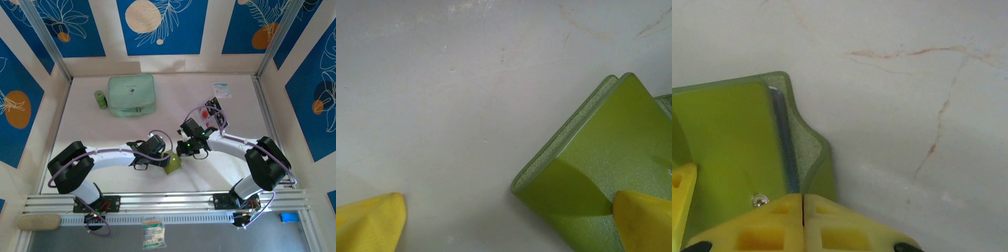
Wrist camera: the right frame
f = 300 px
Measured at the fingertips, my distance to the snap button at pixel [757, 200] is 35 mm.
